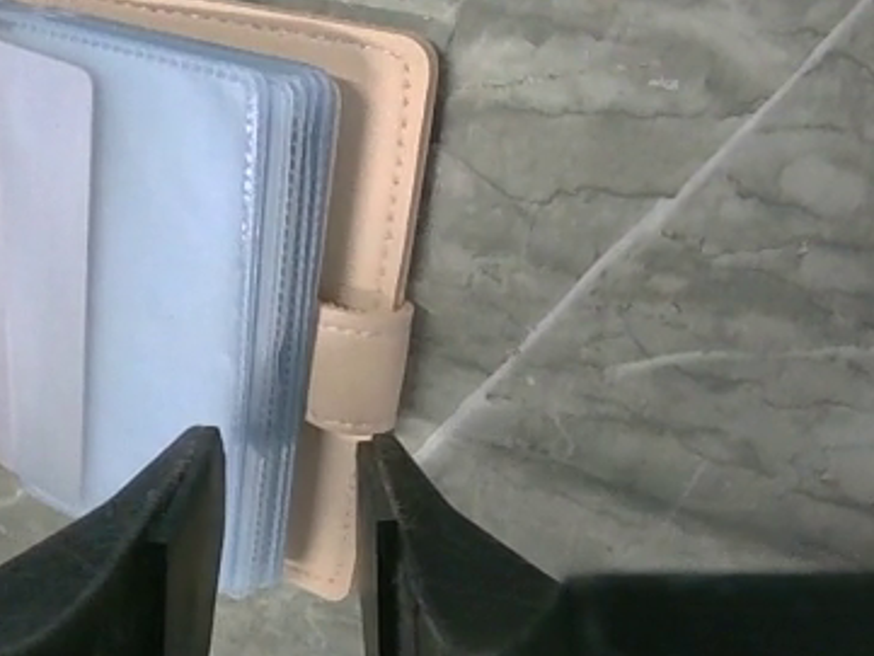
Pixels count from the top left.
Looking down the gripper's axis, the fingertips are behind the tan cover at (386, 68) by 3.4 centimetres.
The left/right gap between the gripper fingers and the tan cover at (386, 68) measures 1.2 centimetres to the right.
